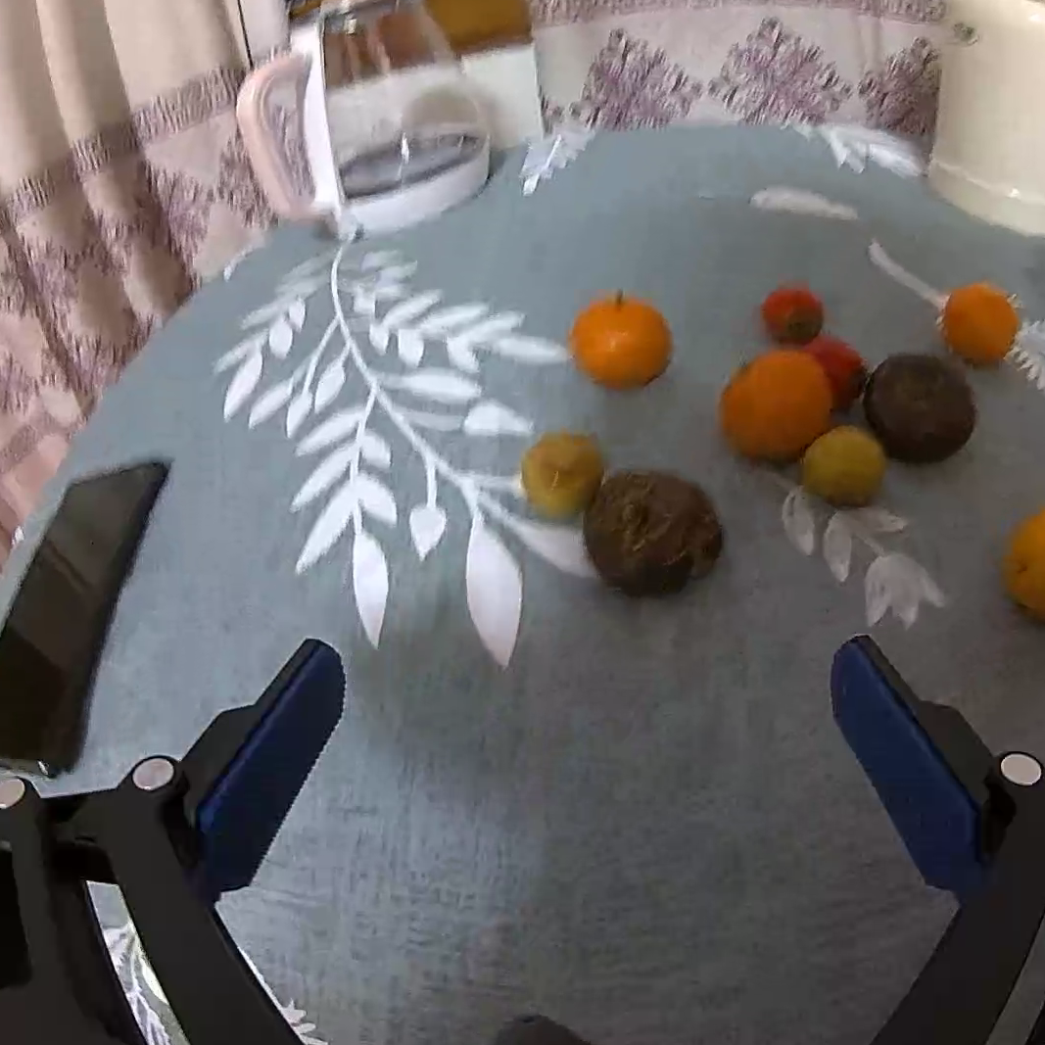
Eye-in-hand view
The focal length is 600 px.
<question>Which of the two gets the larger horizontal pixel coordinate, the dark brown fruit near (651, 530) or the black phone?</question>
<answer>The dark brown fruit.</answer>
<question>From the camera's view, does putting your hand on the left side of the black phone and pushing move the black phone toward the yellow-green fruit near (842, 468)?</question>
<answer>Yes.</answer>
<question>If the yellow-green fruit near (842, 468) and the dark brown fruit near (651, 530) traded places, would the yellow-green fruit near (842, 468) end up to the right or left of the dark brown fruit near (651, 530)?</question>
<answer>Left.</answer>
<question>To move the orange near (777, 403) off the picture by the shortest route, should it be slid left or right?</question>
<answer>Right.</answer>
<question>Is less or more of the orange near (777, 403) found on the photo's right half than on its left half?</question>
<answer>More.</answer>
